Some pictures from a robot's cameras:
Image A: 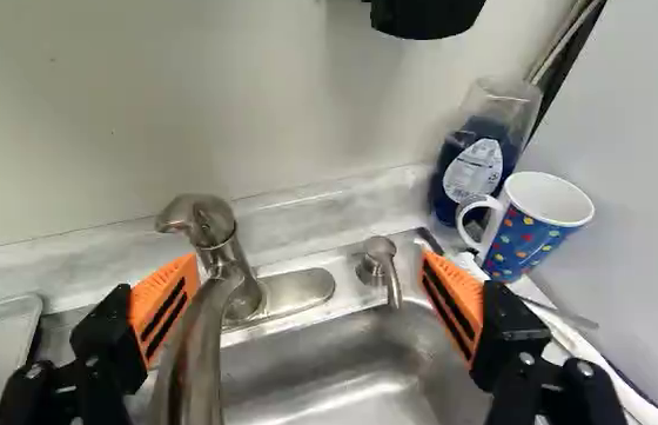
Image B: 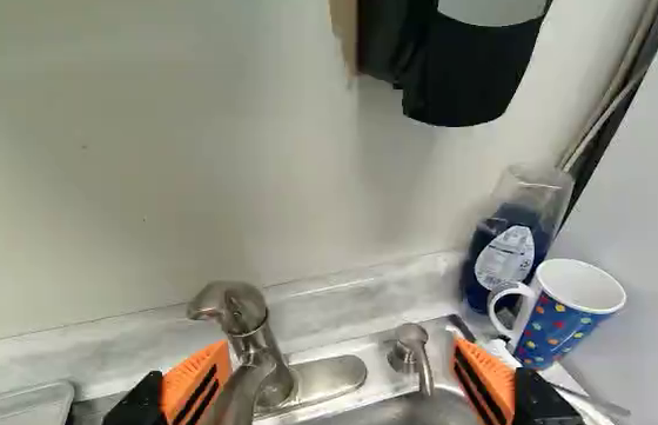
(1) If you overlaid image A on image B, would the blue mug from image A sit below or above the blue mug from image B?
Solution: Above
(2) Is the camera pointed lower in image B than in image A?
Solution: No
